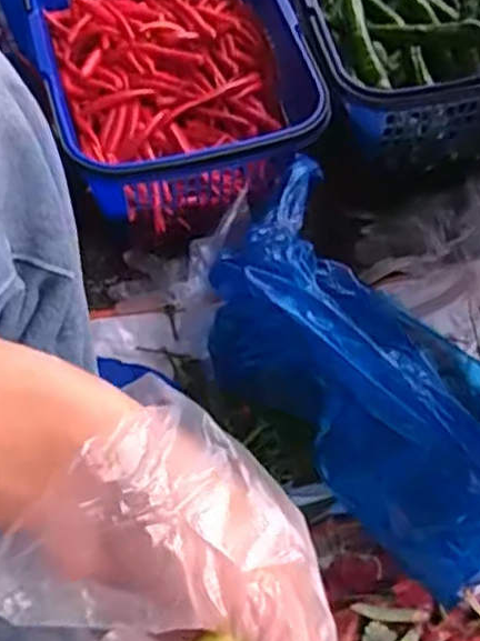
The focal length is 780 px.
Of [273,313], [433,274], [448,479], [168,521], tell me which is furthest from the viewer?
[433,274]

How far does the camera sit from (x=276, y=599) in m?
0.220

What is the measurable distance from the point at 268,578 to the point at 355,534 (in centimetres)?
44.0

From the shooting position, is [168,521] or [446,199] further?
[446,199]

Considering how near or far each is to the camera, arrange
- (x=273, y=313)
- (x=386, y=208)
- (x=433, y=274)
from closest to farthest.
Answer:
(x=273, y=313) → (x=433, y=274) → (x=386, y=208)

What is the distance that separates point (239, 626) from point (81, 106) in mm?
596

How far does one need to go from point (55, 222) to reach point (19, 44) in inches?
26.50

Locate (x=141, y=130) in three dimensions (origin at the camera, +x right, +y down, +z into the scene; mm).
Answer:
(-90, -174, 710)

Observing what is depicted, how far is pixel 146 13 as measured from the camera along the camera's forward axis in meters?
0.752

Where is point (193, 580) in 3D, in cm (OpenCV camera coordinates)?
(-1.3, 7.2, 21.7)

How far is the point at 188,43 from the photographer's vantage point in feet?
2.467

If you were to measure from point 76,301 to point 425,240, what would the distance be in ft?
1.528

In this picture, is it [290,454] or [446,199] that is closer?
[290,454]

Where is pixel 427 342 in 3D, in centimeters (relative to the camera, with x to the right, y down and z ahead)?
(16.9, 2.0, 70.1)

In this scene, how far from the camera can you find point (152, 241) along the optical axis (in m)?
0.740

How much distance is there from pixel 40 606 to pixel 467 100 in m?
0.591

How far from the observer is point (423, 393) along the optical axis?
50.0cm

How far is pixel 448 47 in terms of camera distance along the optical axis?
75.7cm

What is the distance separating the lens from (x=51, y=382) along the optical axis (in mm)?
236

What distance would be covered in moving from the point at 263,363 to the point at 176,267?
12.9 centimetres

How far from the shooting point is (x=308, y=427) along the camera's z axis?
661 mm

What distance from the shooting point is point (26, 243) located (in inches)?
12.58

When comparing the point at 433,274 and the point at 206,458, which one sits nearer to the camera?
the point at 206,458
